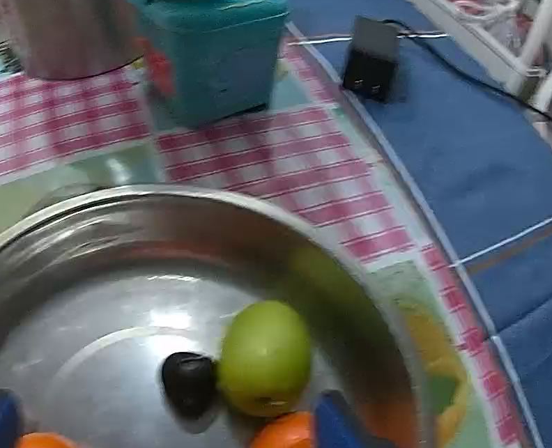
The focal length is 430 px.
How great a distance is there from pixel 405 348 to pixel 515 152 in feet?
0.759

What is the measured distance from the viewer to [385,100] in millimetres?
310

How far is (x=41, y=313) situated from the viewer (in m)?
0.179

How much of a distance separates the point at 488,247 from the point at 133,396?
8.78 inches

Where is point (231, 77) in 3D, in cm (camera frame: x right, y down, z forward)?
(-2.3, -8.7, 24.3)

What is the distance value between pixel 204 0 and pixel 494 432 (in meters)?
0.268

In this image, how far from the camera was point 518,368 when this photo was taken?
0.675 ft

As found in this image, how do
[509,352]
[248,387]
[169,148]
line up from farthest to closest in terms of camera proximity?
[169,148]
[509,352]
[248,387]

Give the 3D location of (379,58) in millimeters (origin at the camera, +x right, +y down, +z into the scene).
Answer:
(78, -116, 281)

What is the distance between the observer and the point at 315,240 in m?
0.190

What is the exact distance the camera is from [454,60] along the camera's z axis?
374 millimetres

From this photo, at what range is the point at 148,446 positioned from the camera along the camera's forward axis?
15.8 cm

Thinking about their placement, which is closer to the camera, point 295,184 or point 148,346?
point 148,346

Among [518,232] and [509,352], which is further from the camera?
[518,232]

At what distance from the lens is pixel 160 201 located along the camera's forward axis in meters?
0.193

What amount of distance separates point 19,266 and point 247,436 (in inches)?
5.16

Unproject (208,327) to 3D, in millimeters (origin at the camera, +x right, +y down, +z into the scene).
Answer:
(-31, 48, 193)

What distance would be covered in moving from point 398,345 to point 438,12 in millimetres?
464

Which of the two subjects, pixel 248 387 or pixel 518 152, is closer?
pixel 248 387

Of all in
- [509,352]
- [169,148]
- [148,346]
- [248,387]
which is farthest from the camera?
[169,148]

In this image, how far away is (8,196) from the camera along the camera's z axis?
217 mm

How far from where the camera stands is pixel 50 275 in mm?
182

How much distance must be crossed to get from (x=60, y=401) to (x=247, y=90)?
0.207 m
